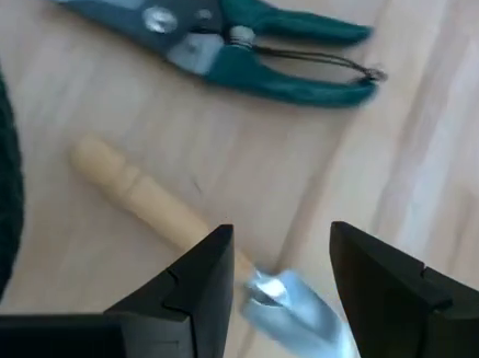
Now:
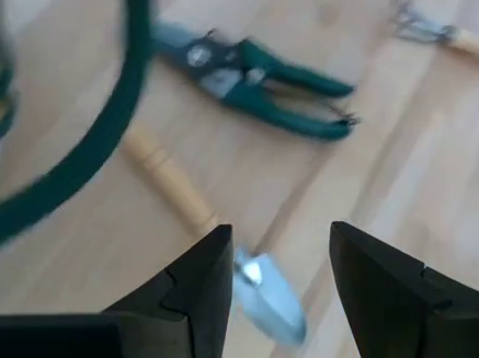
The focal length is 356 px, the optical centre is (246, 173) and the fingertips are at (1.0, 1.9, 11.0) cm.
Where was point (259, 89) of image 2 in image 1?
[250, 52]
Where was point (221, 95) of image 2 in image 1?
[201, 70]
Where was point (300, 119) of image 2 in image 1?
[309, 85]
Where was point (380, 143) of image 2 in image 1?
[411, 98]
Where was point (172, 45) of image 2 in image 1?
[118, 5]
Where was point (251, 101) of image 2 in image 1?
[241, 71]
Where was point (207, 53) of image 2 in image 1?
[171, 11]
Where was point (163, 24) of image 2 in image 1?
out of view
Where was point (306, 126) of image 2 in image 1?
[317, 93]
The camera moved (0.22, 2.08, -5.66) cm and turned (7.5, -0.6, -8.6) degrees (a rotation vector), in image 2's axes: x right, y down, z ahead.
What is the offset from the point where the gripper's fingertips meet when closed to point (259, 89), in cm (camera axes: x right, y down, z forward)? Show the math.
In image 1: (250, 52)
Lens distortion: small
Corrected for the turn = (250, 52) rotated by (-7.5, 0.6, 8.6) degrees = (268, 104)
Parallax in y = 104 - 89 = 15 px
Pixels from centre = 104 - 173 = -69 px
Depth = (focal length * move down - pixels from centre * move ahead) / parallax = (356 * 2.08 - (-69) * (-5.66)) / 15 = (740.48 - 390.54) / 15 = 349.94 / 15 = 23.3 cm
Right of the camera = (x - centre x) * depth / focal length = (259 - 246) * 23.3 / 356 = 0.9 cm
Down from the camera = (y - centre y) * depth / focal length = (89 - 173) * 23.3 / 356 = -5.5 cm
Offset = (right, down, depth) - fingertips = (0.9, -5.5, 23.3) - (1.0, 1.9, 11.0) = (-0.1, -7.4, 12.3) cm
Would the fingertips close on that exact spot? no
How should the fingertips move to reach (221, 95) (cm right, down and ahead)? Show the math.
In image 1: (201, 70)
Lens distortion: small
Corrected for the turn = (201, 70) rotated by (-7.5, 0.6, 8.6) degrees = (218, 114)
Parallax in y = 114 - 95 = 19 px
Pixels from centre = 114 - 173 = -59 px
Depth = (focal length * move down - pixels from centre * move ahead) / parallax = (356 * 2.08 - (-59) * (-5.66)) / 19 = (740.48 - 333.94) / 19 = 406.54 / 19 = 21.4 cm
Right of the camera = (x - centre x) * depth / focal length = (221 - 246) * 21.4 / 356 = -1.5 cm
Down from the camera = (y - centre y) * depth / focal length = (95 - 173) * 21.4 / 356 = -4.7 cm
Offset = (right, down, depth) - fingertips = (-1.5, -4.7, 21.4) - (1.0, 1.9, 11.0) = (-2.5, -6.6, 10.4) cm
Would the fingertips close on that exact spot? no
